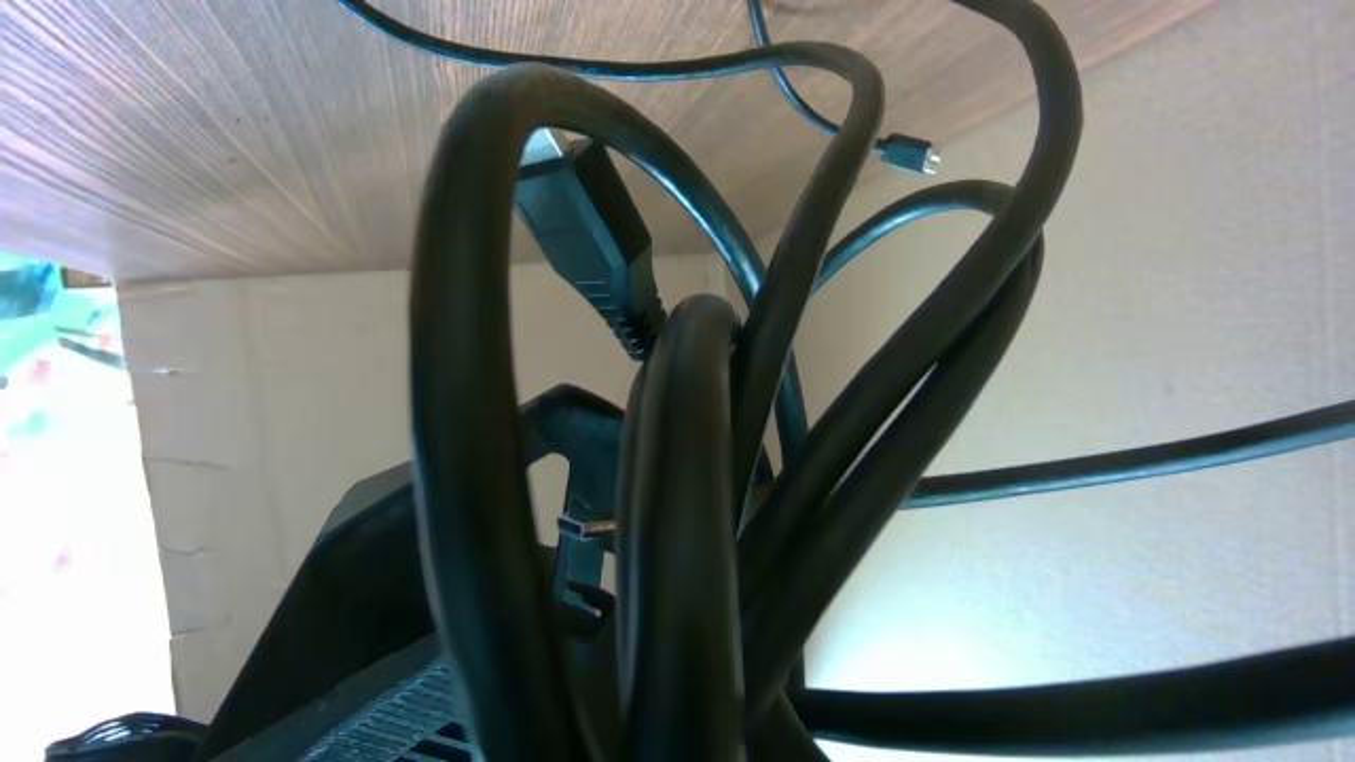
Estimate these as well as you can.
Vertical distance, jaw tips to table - 19 centimeters
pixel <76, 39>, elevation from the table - 0 centimeters
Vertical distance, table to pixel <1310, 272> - 14 centimeters
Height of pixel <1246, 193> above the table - 10 centimeters
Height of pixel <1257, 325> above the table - 17 centimeters
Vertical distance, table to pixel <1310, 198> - 11 centimeters
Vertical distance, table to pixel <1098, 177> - 7 centimeters
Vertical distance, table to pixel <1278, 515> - 26 centimeters
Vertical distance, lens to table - 16 centimeters
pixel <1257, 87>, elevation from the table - 5 centimeters
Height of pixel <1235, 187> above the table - 10 centimeters
